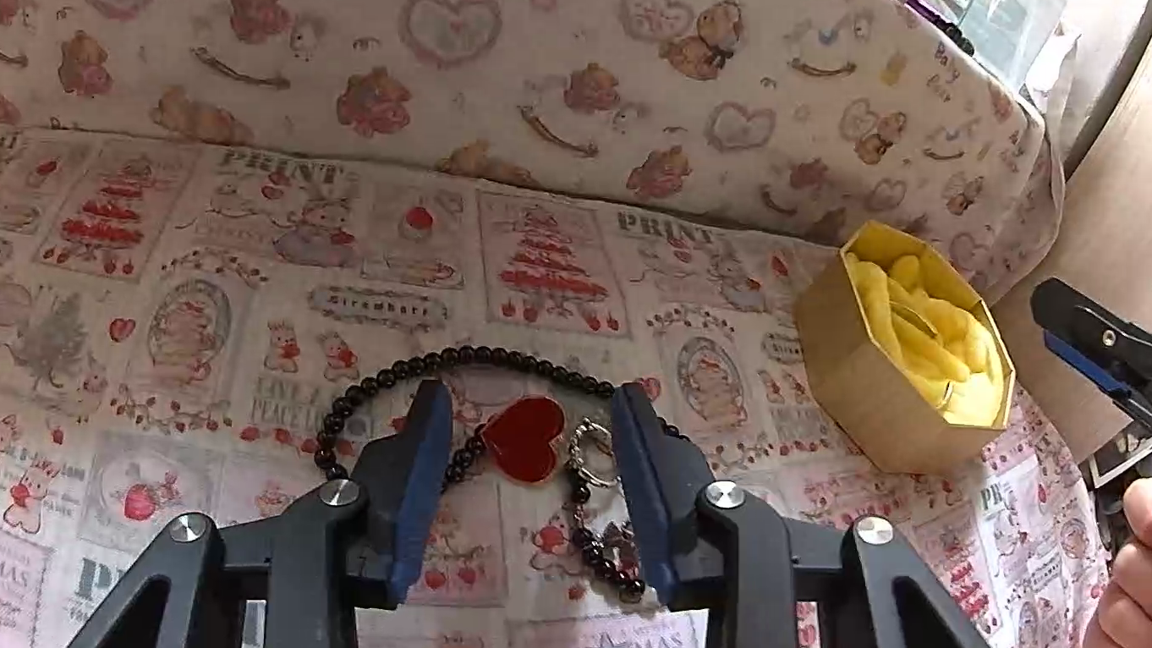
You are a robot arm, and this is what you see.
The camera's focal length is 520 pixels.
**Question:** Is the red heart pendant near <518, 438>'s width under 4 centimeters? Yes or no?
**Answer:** Yes.

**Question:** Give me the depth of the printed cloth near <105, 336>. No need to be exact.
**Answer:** 12 centimeters.

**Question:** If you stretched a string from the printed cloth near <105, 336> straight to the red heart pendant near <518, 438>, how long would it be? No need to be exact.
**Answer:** 13 centimeters.

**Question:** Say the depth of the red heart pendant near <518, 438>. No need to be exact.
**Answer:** 14 centimeters.

